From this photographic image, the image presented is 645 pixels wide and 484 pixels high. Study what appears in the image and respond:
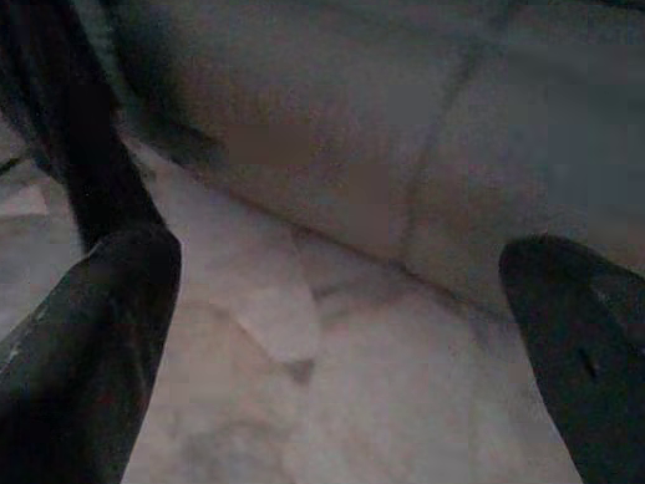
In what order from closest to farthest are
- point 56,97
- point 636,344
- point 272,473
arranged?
1. point 636,344
2. point 56,97
3. point 272,473

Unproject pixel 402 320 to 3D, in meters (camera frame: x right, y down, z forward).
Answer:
(0.132, 0.129, 0.835)

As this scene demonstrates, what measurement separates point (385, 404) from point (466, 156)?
15.73 inches

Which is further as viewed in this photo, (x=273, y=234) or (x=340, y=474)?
(x=273, y=234)

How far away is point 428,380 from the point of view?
0.780m

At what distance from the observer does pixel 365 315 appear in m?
0.838

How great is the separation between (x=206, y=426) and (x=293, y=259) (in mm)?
307

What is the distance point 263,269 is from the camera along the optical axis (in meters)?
0.877

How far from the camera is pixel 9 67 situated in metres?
0.489

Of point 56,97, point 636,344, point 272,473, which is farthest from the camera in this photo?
point 272,473

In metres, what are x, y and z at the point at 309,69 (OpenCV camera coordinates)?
(-0.016, -0.207, 0.595)

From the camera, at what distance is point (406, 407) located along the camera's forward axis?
75.3 centimetres

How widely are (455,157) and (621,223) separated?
17.8 cm

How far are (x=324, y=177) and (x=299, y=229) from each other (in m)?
0.259

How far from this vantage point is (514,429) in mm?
734

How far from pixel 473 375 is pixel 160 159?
704 millimetres

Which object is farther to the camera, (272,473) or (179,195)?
(179,195)

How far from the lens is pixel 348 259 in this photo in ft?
2.926

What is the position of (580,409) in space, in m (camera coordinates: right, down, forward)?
(0.038, 0.024, 0.074)

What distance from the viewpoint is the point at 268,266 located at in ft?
2.888

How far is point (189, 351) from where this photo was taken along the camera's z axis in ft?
2.604

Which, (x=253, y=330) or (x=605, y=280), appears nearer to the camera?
(x=605, y=280)

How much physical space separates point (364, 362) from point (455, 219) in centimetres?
30.0
